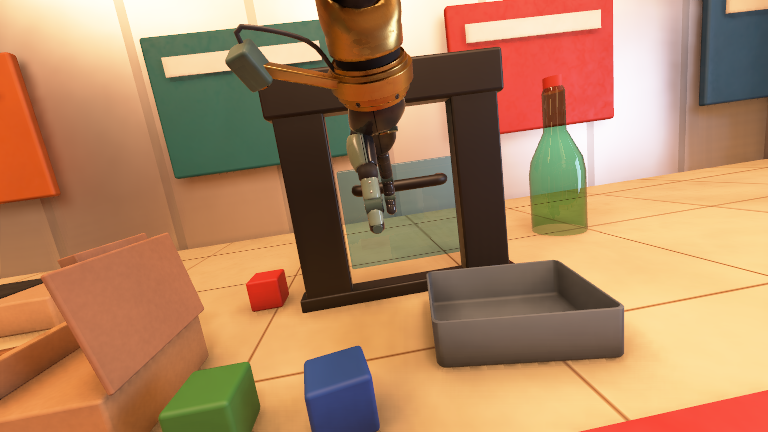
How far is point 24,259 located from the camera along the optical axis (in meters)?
1.042

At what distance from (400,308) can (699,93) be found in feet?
5.135

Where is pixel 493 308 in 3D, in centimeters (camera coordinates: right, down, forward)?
(13.9, 11.7, 37.7)

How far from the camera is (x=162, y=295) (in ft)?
0.976

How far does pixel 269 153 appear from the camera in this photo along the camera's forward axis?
102.9 cm

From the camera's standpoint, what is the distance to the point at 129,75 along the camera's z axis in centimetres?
98.6

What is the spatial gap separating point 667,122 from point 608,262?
116.3 cm

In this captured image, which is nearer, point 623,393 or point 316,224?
point 623,393

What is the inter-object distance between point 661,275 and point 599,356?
0.235 meters

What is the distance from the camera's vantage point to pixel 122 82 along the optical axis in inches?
38.85

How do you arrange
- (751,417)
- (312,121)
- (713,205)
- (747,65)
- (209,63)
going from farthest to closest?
(747,65) → (209,63) → (713,205) → (312,121) → (751,417)

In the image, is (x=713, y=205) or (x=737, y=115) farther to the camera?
(x=737, y=115)

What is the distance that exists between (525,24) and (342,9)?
1.137m

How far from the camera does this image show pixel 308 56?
3.235 ft

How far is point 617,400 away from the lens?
227mm

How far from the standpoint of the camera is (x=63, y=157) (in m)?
1.004

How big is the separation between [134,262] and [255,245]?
2.376 feet

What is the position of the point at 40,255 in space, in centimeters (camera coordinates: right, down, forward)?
(-120.8, 13.9, 104.6)

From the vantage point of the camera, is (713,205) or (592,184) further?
(592,184)

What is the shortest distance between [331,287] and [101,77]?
1.151 meters

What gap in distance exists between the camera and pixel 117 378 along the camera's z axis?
0.227 meters

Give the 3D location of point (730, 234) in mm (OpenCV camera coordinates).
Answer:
(597, 32, 512)

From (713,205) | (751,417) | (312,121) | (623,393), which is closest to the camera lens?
(751,417)
